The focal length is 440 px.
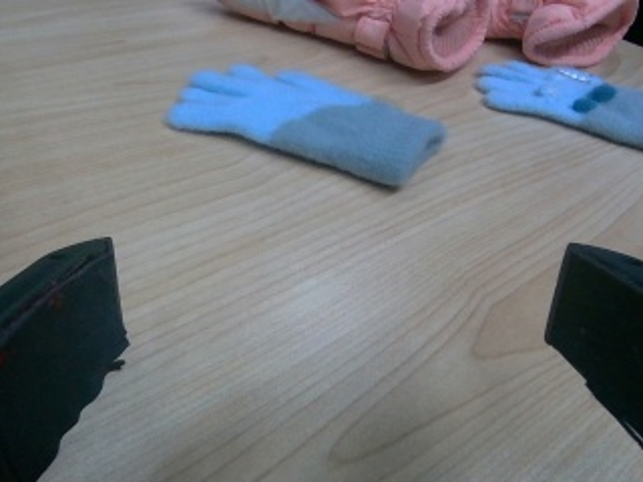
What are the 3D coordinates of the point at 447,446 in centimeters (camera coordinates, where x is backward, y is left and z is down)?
(-12.2, -3.4, 5.7)

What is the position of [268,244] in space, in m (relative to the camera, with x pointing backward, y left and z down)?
(-0.168, 0.021, 0.001)

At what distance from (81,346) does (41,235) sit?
109 millimetres

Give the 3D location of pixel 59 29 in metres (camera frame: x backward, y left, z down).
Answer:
(-0.284, 0.178, -0.144)

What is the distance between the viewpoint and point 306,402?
125 mm

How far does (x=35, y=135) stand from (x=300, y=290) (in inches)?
5.92

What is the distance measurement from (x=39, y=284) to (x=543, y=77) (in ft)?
1.050

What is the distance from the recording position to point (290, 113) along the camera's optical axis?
21.8cm

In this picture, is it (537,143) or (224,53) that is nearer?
(537,143)

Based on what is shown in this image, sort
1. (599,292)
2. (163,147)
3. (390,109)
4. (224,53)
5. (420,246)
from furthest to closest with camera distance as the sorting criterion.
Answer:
1. (224,53)
2. (390,109)
3. (163,147)
4. (420,246)
5. (599,292)

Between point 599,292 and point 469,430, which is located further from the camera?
point 469,430

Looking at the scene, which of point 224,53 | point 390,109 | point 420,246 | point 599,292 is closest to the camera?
point 599,292

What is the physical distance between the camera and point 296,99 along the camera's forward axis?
0.230 metres

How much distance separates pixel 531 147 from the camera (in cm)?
24.4

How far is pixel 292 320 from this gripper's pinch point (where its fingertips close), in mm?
38

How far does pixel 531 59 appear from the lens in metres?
0.328

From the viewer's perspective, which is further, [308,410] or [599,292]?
[308,410]

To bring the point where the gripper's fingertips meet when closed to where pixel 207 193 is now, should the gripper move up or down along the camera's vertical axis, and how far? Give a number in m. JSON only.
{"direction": "up", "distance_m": 0.028}

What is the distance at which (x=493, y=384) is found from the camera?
138 mm

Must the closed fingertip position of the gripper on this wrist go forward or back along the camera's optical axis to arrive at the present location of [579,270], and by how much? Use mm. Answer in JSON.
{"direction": "back", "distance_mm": 28}

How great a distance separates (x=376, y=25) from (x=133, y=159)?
0.179m

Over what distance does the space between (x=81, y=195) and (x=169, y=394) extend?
98 mm

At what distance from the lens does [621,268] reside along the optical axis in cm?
8.0

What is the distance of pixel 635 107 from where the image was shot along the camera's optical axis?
0.856 ft

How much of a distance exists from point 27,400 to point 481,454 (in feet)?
0.369

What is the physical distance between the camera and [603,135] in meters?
0.260

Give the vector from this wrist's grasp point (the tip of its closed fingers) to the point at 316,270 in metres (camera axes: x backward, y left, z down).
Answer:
(-0.048, 0.004, 0.003)
